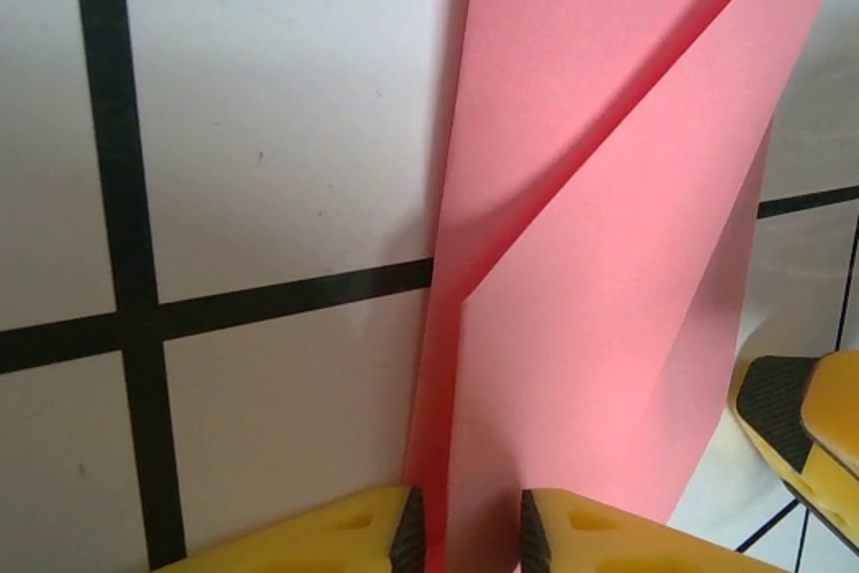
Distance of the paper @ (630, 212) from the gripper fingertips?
Around 5 centimetres to the paper @ (630, 212).
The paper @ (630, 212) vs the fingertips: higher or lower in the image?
In the image, the paper @ (630, 212) appears higher than the fingertips.
